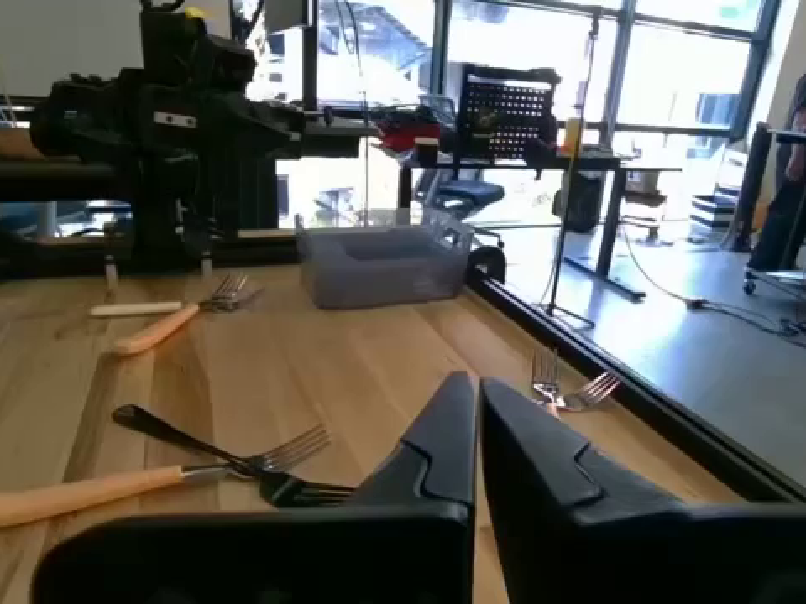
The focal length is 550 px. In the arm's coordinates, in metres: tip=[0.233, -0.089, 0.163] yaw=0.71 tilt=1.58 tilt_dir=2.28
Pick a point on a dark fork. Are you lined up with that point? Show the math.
Dark fork: at (276, 460)
Going straight down, the gripper lands: below the picture
Gap right in the picture ≈ -0.102 m
Gap up in the picture ≈ 0.208 m
Picture right, in the arm's axes = (cos(yaw), sin(yaw)) = (cos(0.71), sin(0.71)) = (0.758, 0.652)
Picture up, in the arm's axes = (-sin(yaw), cos(yaw)) = (-0.652, 0.758)
Move = gap right × picture right + gap up × picture up = -0.102 × (0.758, 0.652) + 0.208 × (-0.652, 0.758) = (-0.213, 0.091) m
Goal = tip + move = (0.233, -0.089) + (-0.213, 0.091) = (0.020, 0.002) m
Length of the move = √((-0.213)² + 0.091²) = 0.232 m
Lined up (within 0.02 m)? 0.232 ≥ 0.02, so no
